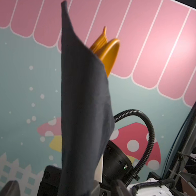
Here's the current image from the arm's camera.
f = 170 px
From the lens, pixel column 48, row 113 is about 689 millimetres away.
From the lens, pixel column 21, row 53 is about 651 millimetres away.
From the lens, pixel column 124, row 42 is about 684 millimetres away.
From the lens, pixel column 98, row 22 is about 665 millimetres away.
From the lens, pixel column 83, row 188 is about 88 millimetres away.
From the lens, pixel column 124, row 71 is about 698 millimetres away.
